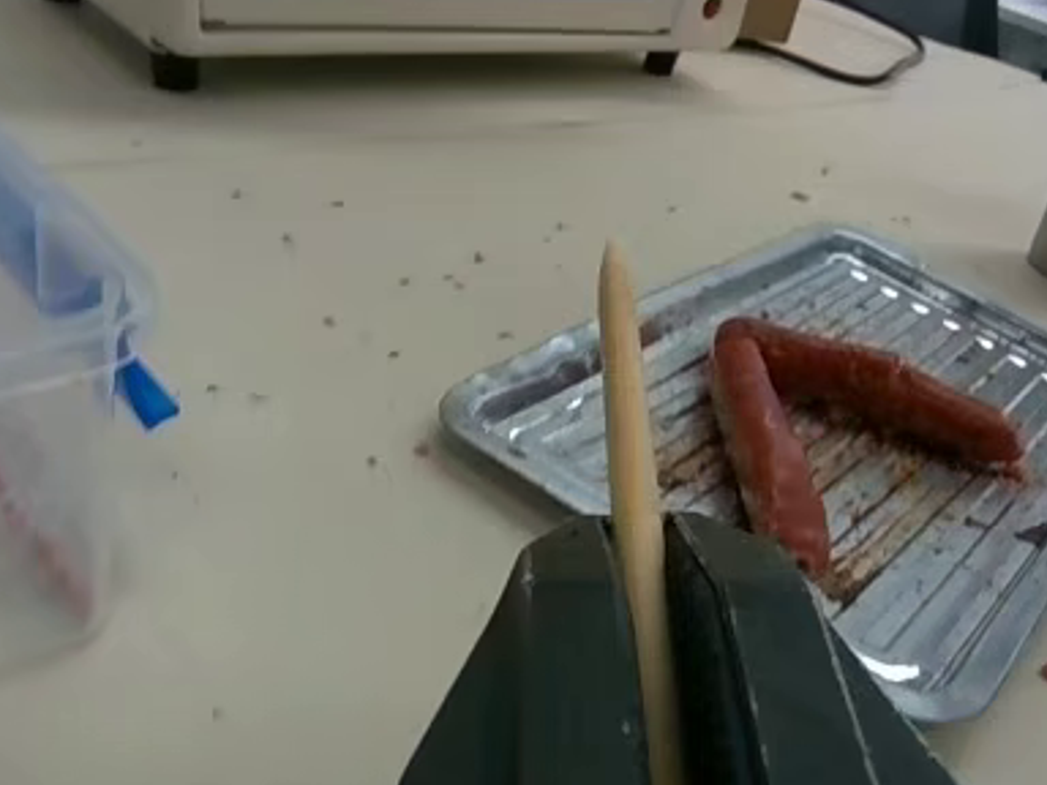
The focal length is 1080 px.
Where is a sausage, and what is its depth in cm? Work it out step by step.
Pixel: (770, 467)
Endpoints: (734, 466), (801, 441)
Span in the image = √((801 - 734)² + (466 - 441)²) = 72 px
Physical span ≈ 1.8 cm
Distance from the camera = focal length · physical span / span in the image = 1080 · 1.8 / 72 = 27.0 cm
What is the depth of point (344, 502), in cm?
22.9
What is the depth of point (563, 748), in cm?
6.4
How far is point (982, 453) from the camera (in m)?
0.303
